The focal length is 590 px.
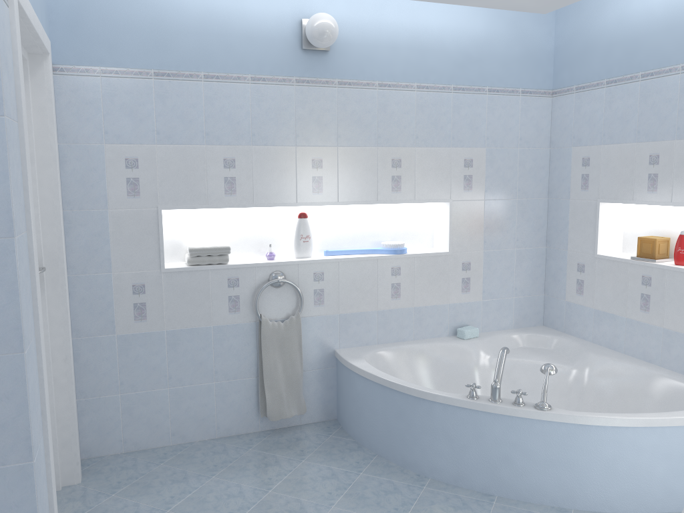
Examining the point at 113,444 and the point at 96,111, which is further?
the point at 113,444

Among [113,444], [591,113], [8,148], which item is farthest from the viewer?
[591,113]

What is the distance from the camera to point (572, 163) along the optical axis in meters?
3.79

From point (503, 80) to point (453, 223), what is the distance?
97cm

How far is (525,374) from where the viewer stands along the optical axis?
12.0 feet

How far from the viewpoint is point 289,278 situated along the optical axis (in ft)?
11.3

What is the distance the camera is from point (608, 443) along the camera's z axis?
260 centimetres

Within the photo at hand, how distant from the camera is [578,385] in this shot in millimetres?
3445

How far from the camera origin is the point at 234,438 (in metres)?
3.42

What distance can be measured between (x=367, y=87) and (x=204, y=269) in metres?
1.41

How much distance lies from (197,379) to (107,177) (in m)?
1.21

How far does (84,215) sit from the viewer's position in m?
3.03

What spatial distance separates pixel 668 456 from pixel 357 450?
1509 millimetres

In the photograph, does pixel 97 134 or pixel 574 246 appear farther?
pixel 574 246

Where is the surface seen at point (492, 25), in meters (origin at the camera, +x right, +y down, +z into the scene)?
(0.94, -1.45, 3.71)

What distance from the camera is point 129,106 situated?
3.04 metres

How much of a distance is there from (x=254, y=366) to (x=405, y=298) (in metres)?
1.03

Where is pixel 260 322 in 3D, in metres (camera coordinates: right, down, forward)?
(-0.47, 0.38, 3.41)

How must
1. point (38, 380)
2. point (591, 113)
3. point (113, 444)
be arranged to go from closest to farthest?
point (38, 380) → point (113, 444) → point (591, 113)

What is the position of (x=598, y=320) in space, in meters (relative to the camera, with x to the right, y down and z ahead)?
(1.58, 0.39, 3.65)

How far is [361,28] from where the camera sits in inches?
135

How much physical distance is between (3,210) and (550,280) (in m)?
3.38

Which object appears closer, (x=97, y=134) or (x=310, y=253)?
(x=97, y=134)
